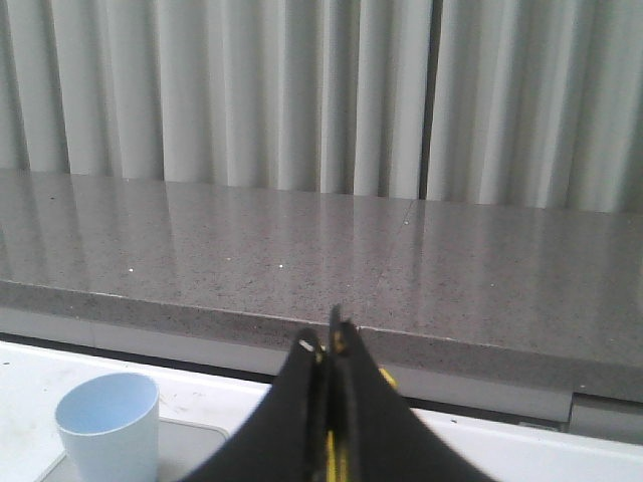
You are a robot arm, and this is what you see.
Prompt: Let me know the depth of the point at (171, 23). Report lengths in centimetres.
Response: Roughly 119.6 cm.

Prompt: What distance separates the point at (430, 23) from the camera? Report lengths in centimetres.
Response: It's 104.3 cm away.

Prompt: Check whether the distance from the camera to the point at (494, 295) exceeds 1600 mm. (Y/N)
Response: N

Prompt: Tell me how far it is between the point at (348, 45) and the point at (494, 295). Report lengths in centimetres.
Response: Around 71.3 cm.

